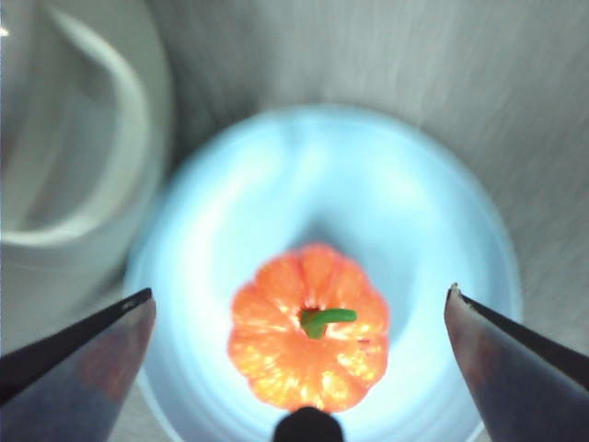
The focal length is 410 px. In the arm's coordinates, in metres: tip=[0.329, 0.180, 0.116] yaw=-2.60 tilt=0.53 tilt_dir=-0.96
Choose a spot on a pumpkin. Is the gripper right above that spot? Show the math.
Pumpkin: pixel (309, 341)
Spot straight below the gripper: (305, 295)
Offset right in the picture ~ 0.003 m
Offset up in the picture ~ -0.019 m
Picture right, in the arm's axes = (cos(yaw), sin(yaw)) = (cos(-2.60), sin(-2.60)) = (-0.857, -0.516)
Picture up, in the arm's axes = (-sin(yaw), cos(yaw)) = (0.516, -0.857)
Move = offset right * picture right + offset up * picture up = 0.003 * (-0.857, -0.516) + (-0.019) * (0.516, -0.857) = (-0.012, 0.015) m
Goal = tip + move = (0.329, 0.180) + (-0.012, 0.015) = (0.317, 0.195) m
Length of the move = sqrt((-0.012)**2 + 0.015**2) = 0.019 m
Lined up (within 0.02 m)? 0.019 < 0.02, so yes
